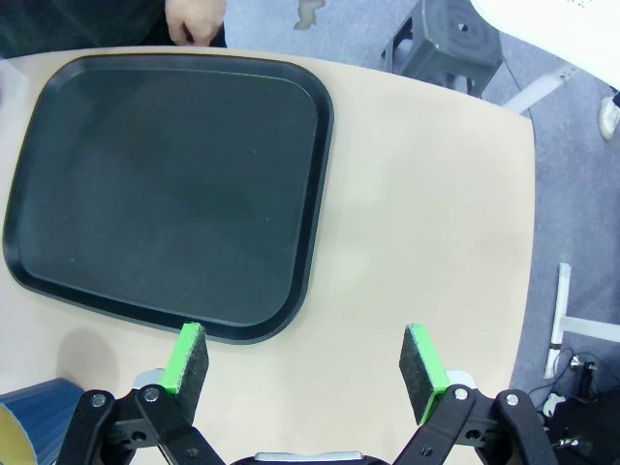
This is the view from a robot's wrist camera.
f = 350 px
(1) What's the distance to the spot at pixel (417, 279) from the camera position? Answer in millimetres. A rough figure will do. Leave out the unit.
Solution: 317
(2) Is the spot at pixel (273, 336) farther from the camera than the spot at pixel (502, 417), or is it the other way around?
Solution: spot at pixel (273, 336)
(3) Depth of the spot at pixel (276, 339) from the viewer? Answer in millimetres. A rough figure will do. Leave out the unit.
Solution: 307
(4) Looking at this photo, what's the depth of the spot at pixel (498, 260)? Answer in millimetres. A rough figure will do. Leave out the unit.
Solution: 324
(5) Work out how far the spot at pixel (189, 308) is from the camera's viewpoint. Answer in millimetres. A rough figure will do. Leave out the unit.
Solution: 301
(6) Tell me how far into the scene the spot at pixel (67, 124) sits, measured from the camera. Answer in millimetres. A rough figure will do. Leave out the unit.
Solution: 304
